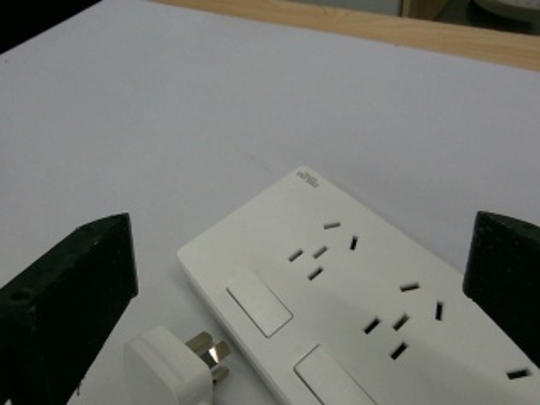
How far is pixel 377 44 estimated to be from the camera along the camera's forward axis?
323 millimetres

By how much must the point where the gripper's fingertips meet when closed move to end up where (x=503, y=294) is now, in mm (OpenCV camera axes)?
(45, 15, -29)

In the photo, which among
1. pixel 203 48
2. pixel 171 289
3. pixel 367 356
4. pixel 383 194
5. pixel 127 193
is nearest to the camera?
pixel 367 356

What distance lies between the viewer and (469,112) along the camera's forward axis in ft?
0.82

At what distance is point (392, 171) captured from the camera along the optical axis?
8.78 inches

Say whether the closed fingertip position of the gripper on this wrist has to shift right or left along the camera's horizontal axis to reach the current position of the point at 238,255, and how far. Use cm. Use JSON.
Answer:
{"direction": "left", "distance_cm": 2.2}

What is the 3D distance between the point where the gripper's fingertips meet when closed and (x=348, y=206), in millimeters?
73

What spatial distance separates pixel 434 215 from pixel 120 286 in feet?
0.55

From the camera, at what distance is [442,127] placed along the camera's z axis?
0.795 ft

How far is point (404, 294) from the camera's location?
146mm

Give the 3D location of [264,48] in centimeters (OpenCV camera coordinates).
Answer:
(-0.5, -14.6, 34.6)

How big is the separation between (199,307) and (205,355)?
35mm

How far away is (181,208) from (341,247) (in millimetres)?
108

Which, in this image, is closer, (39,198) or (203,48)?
(39,198)

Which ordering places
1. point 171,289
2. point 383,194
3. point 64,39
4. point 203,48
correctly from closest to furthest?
point 171,289 < point 383,194 < point 203,48 < point 64,39

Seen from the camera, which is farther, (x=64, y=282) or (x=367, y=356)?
(x=367, y=356)

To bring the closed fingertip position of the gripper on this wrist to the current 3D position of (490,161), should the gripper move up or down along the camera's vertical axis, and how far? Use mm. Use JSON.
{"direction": "up", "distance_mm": 31}

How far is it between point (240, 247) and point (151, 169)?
11.6 cm

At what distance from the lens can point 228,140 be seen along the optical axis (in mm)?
262

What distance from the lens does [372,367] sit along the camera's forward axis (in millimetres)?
130

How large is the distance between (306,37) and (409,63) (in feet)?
0.34

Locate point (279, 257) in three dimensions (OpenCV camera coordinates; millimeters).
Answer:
(4, 25, 165)

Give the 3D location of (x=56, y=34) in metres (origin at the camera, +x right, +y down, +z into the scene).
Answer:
(-0.259, -0.204, 0.440)

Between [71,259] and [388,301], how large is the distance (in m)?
0.12

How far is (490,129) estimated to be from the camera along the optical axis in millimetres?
236

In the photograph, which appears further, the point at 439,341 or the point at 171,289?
the point at 171,289

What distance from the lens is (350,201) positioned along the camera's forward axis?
7.10 inches
